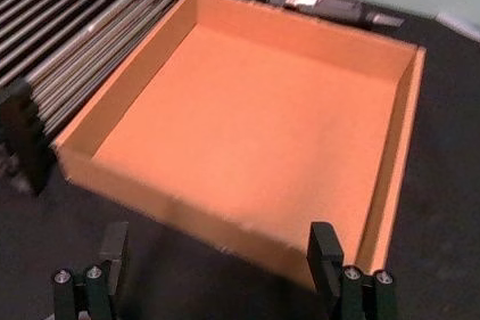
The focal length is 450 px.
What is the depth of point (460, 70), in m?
0.385
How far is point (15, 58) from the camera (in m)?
0.383
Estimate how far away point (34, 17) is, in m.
0.425
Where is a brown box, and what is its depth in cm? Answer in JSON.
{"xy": [255, 122], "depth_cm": 34.3}
